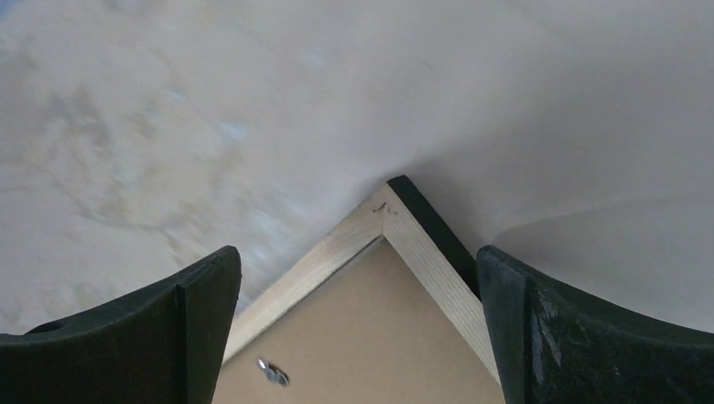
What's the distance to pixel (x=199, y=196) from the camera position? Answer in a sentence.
Its depth is about 23.9 cm.
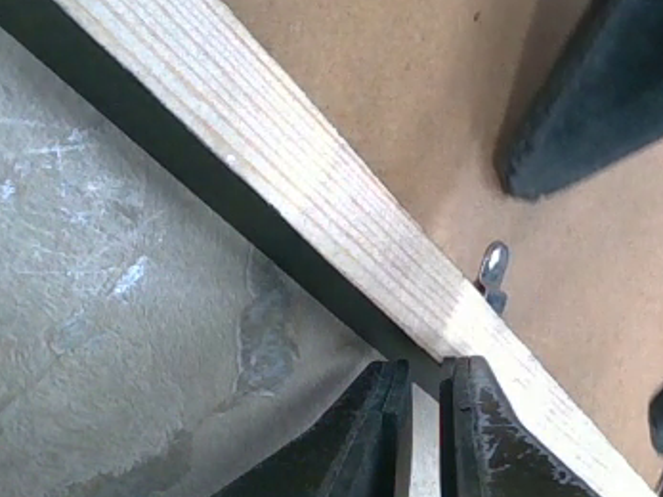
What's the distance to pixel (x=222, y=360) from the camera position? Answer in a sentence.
Its depth is about 13.8 cm.
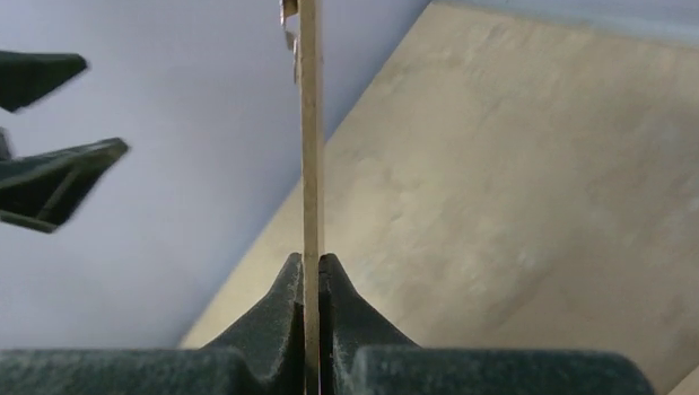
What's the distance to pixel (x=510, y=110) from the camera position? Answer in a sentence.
Its depth is about 52.9 cm.
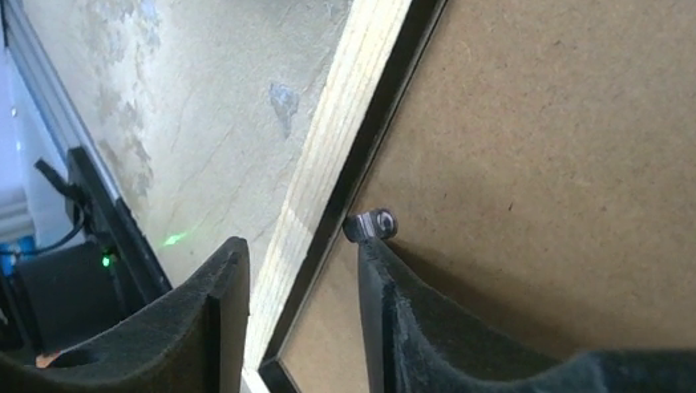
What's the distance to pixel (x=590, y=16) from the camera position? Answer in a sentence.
Its depth is about 9.2 cm.
